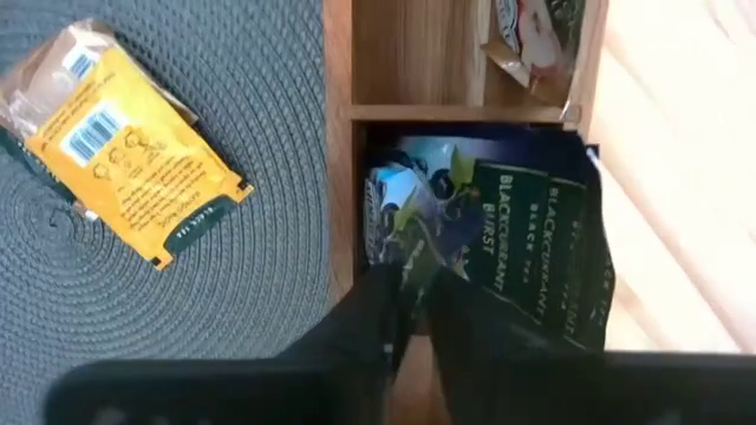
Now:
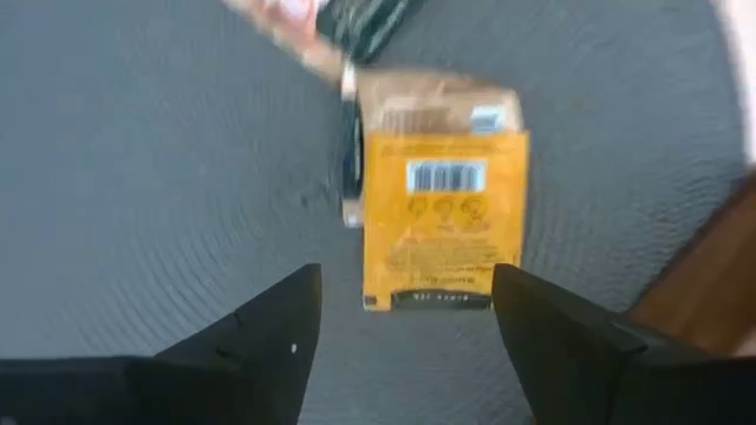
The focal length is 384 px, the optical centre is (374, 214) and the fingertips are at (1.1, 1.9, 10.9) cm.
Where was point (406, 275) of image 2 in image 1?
[154, 225]
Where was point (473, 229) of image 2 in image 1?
[154, 156]
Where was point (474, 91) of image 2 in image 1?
[49, 50]
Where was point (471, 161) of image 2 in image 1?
[94, 105]
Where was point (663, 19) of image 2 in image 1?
out of view
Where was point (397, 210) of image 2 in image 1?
[93, 185]
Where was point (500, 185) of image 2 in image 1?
[134, 104]
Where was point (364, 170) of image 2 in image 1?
[54, 173]
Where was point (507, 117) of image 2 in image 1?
[87, 46]
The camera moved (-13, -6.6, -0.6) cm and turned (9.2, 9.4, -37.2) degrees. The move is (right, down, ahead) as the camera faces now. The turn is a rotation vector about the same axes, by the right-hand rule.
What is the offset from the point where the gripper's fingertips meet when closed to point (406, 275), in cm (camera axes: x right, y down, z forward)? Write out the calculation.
In image 1: (154, 225)
Lens distortion: small
Without the rotation = (154, 225) rotated by (-9.2, -9.4, 37.2) degrees = (93, 117)
Parallax in x = 93 - 406 = -313 px
Pixels from centre = 93 - 374 = -281 px
Depth = (focal length * move right - pixels from centre * move ahead) / parallax = (384 * (-13) - (-281) * (-0.6)) / (-313) = (-4992 - 168.6) / (-313) = -5160.6 / (-313) = 16.5 cm
Right of the camera = (x - centre x) * depth / focal length = (406 - 374) * 16.5 / 384 = 1.4 cm
Down from the camera = (y - centre y) * depth / focal length = (275 - 214) * 16.5 / 384 = 2.6 cm
Offset = (right, down, depth) - fingertips = (1.4, 2.6, 16.5) - (1.1, 1.9, 10.9) = (0.3, 0.7, 5.6) cm
Is that point where the fingertips would close? no
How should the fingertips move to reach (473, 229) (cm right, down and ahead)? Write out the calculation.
In image 1: (154, 156)
Lens distortion: small
Without the rotation = (154, 156) rotated by (-9.2, -9.4, 37.2) degrees = (146, 63)
Parallax in x = 146 - 473 = -327 px
Pixels from centre = 146 - 374 = -228 px
Depth = (focal length * move right - pixels from centre * move ahead) / parallax = (384 * (-13) - (-228) * (-0.6)) / (-327) = (-4992 - 136.8) / (-327) = -5128.8 / (-327) = 15.7 cm
Right of the camera = (x - centre x) * depth / focal length = (473 - 374) * 15.7 / 384 = 4.0 cm
Down from the camera = (y - centre y) * depth / focal length = (229 - 214) * 15.7 / 384 = 0.6 cm
Offset = (right, down, depth) - fingertips = (4.0, 0.6, 15.7) - (1.1, 1.9, 10.9) = (2.9, -1.3, 4.8) cm
Is that point where the fingertips would close? no
